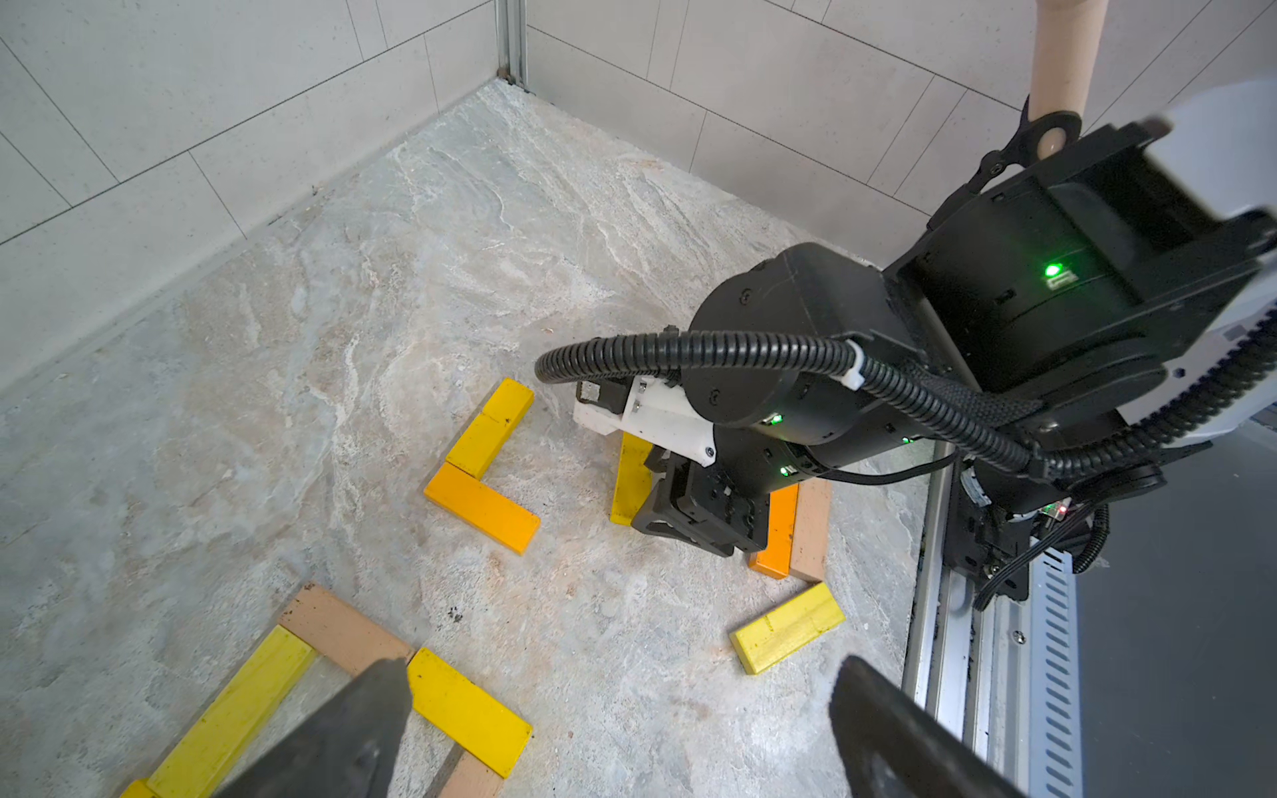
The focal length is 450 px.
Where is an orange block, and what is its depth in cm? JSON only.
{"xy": [454, 489], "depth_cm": 34.6}
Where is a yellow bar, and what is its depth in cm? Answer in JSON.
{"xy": [193, 769], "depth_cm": 25.1}
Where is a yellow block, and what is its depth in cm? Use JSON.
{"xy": [449, 702], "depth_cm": 28.3}
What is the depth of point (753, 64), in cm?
56.2
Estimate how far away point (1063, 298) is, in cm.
14.8
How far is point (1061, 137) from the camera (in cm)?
35.7
